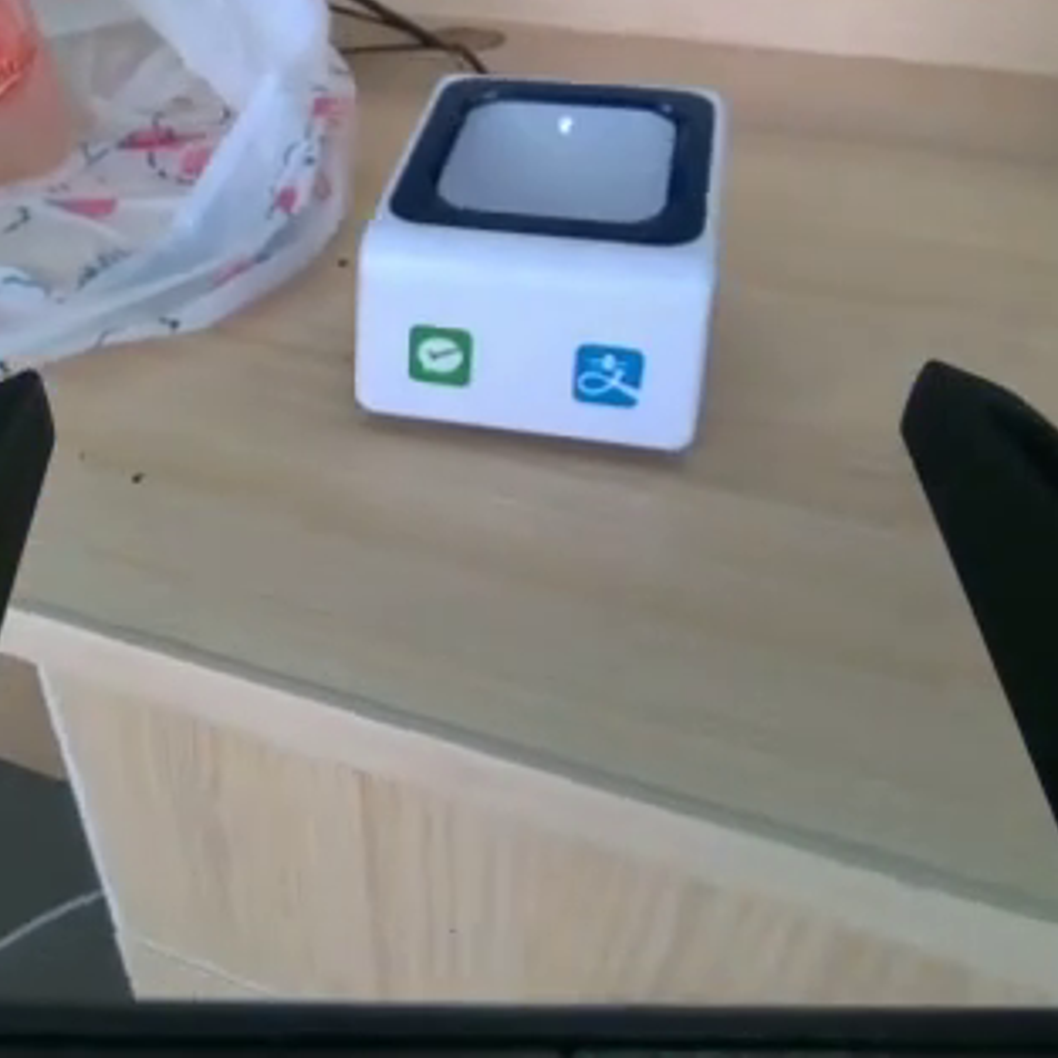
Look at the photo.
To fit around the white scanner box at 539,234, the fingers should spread 94 millimeters.
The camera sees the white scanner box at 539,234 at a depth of 301 millimeters.
